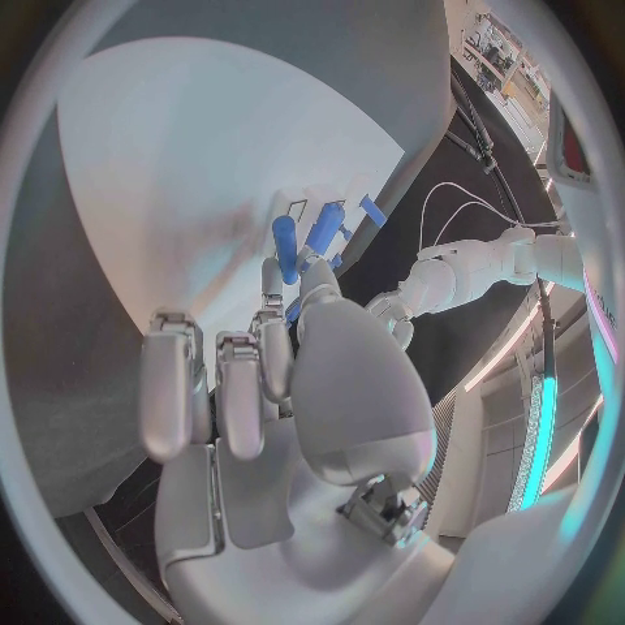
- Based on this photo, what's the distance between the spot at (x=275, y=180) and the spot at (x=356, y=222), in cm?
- ~23.6 cm
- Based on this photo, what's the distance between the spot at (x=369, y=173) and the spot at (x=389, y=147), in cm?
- ~5.1 cm
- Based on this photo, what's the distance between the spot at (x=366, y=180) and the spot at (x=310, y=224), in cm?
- ~12.4 cm
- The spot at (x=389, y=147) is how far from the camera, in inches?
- It's about 7.3 in away.
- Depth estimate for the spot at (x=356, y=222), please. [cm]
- I'd say 30.0 cm.
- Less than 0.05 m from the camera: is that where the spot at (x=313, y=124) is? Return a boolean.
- false
